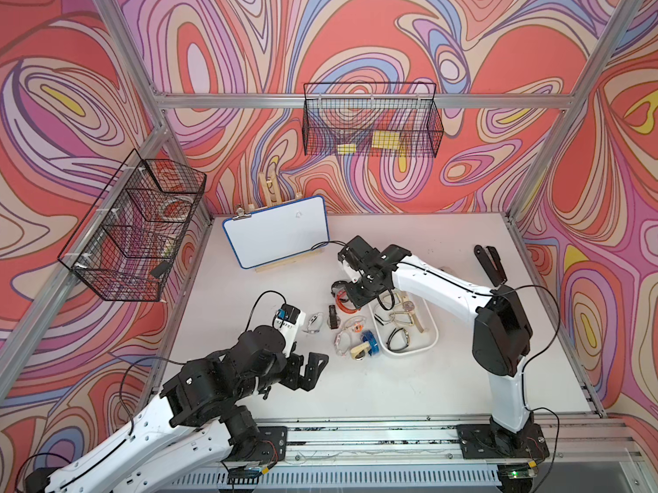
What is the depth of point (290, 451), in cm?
74.8
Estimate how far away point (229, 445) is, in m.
0.619
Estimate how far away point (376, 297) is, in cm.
79.5
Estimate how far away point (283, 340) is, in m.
0.528
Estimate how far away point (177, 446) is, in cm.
57.8
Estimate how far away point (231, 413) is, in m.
0.666
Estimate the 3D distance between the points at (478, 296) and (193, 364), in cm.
46.6
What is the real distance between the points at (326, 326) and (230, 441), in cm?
39.0
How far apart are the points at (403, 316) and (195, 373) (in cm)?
61.7
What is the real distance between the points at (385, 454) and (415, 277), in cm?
45.3
